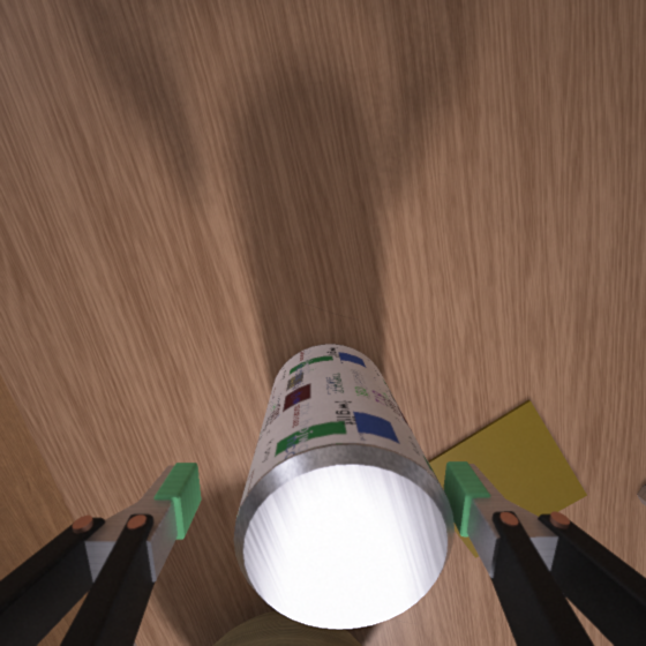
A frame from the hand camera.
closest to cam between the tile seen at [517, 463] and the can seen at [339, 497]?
the can
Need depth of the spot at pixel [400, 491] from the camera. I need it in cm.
9.7 cm
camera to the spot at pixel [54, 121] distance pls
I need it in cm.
16.6 cm
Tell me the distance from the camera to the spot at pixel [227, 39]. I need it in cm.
16.0 cm
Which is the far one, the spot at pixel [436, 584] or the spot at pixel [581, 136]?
the spot at pixel [436, 584]
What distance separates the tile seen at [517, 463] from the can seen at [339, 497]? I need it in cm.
18.9 cm
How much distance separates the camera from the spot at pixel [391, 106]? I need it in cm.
16.9 cm
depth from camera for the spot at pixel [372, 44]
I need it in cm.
16.2 cm
